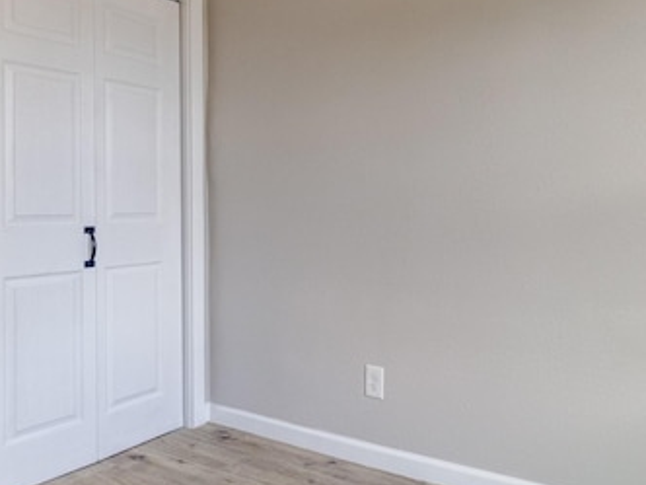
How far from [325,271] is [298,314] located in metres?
0.25

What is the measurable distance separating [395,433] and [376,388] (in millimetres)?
186

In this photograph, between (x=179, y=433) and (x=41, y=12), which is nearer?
(x=41, y=12)

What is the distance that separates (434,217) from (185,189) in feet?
4.07

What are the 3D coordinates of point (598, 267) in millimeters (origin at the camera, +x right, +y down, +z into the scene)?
(904, 80, 1883)

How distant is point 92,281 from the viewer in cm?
247

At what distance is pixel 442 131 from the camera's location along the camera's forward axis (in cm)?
215

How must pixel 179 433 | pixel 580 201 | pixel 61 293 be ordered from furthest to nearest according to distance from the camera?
pixel 179 433, pixel 61 293, pixel 580 201

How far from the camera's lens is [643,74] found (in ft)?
5.77

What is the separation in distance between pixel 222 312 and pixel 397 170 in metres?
1.16

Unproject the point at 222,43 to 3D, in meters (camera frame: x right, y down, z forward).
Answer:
(-0.47, -0.95, 2.77)

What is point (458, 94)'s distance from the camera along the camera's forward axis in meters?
2.10

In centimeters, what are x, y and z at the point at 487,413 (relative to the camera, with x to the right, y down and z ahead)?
(60, 62, 214)

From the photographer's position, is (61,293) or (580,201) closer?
(580,201)

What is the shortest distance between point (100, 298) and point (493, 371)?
63.2 inches

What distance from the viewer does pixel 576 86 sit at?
6.14 ft

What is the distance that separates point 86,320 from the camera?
8.08 ft

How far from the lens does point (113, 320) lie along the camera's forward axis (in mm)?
2577

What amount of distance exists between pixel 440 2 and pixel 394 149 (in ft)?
1.87

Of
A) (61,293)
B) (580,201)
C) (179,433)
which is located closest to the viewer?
(580,201)

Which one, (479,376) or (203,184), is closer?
(479,376)

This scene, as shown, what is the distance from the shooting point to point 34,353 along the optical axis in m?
2.29

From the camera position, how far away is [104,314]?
2.53m
